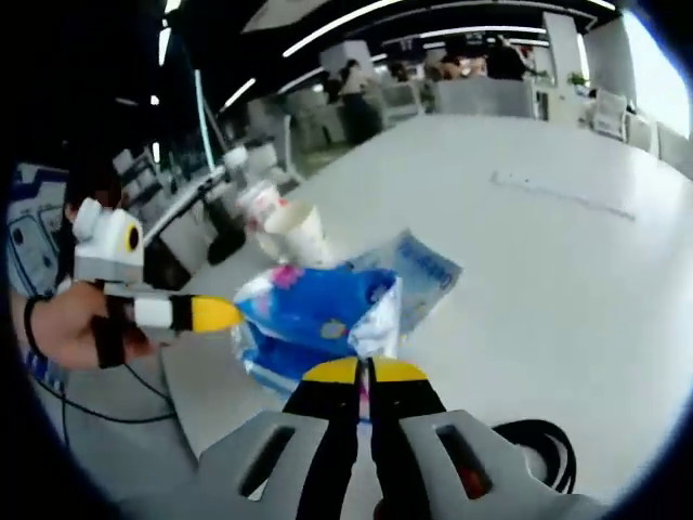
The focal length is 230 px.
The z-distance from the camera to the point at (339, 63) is 2.685 m.
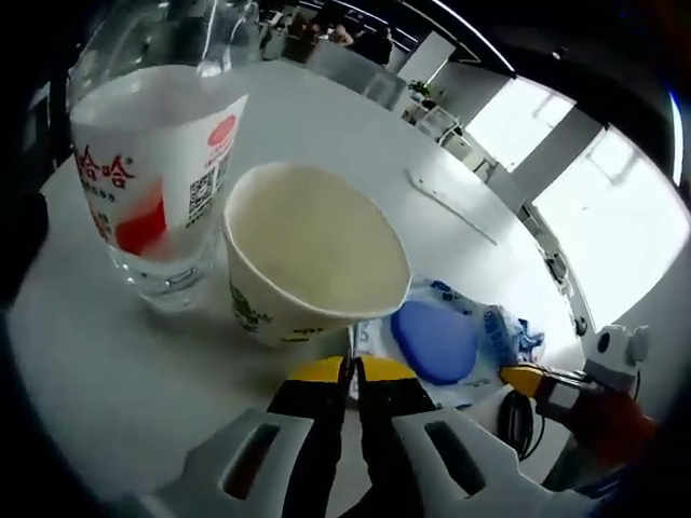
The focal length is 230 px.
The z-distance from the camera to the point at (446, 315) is 0.196 m.
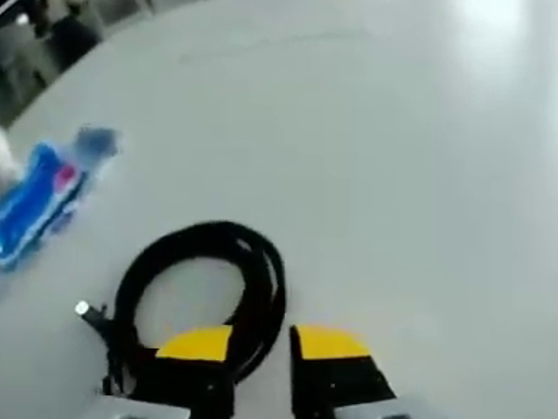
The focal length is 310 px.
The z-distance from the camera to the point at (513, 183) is 0.172 m.
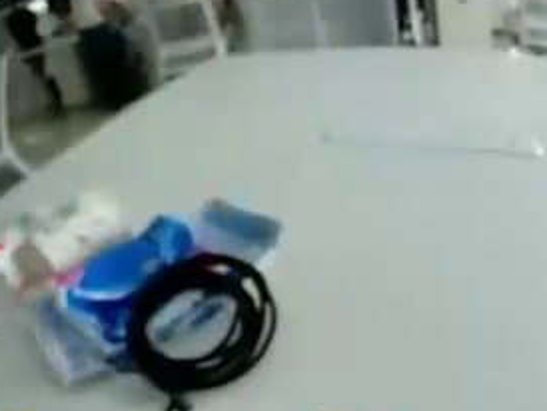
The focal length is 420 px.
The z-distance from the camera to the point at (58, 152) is 2.998 m.
